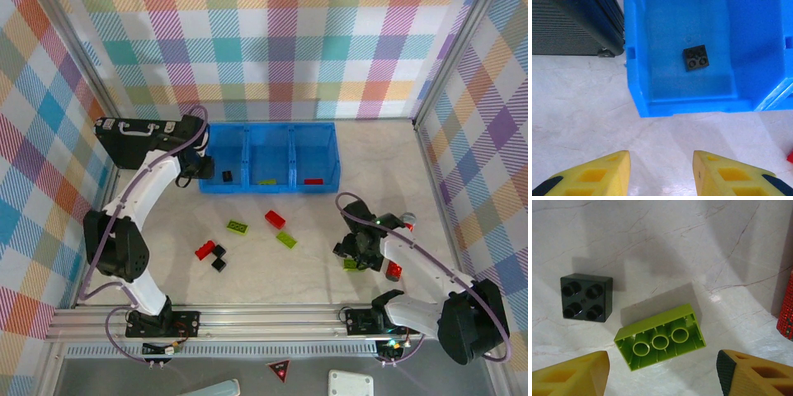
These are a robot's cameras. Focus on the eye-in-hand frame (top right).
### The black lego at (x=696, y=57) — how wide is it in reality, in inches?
About 1.3 in.

